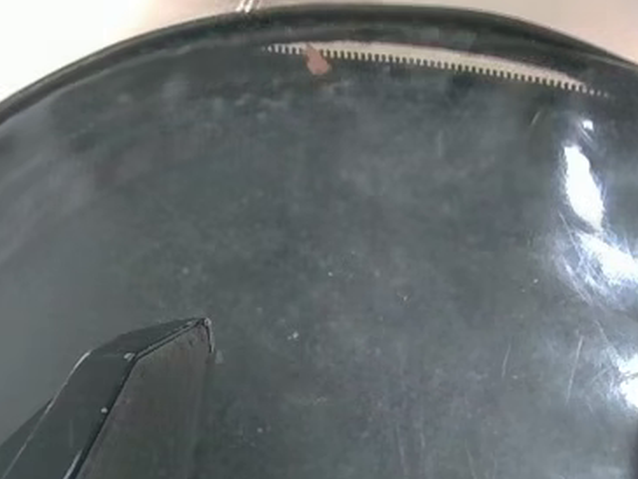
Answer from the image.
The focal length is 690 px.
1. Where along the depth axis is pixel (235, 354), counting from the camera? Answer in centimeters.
11 centimeters.
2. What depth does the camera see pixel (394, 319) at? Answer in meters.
0.11 meters.
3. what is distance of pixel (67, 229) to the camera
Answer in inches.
5 inches.
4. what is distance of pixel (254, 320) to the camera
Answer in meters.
0.11 meters.
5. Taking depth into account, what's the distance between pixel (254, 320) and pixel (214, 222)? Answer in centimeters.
2 centimeters.
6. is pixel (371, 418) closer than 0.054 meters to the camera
No.
